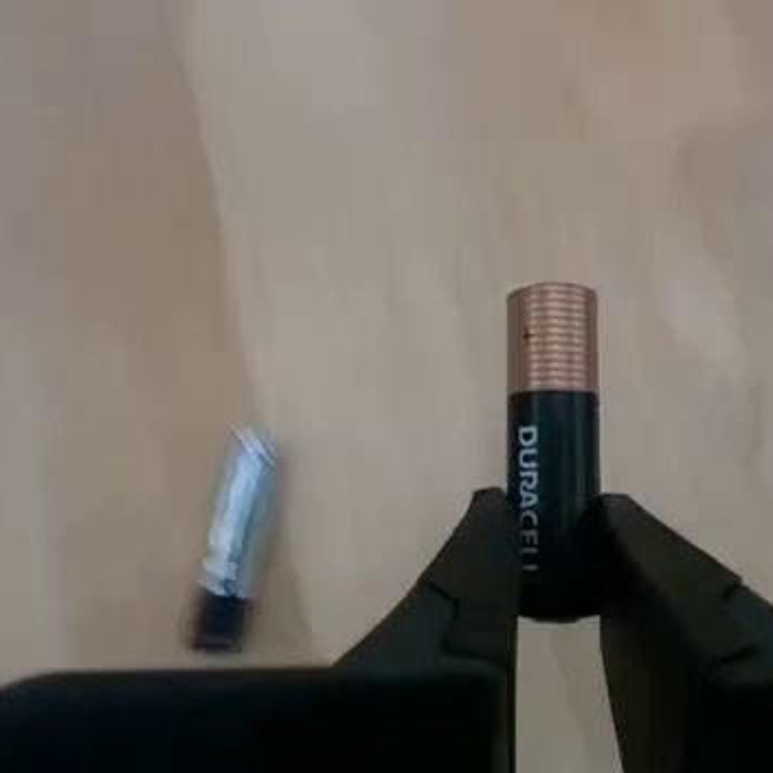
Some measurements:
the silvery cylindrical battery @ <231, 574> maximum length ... 4 centimeters
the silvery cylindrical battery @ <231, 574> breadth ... 1 centimeter
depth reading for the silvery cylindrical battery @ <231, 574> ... 14 centimeters
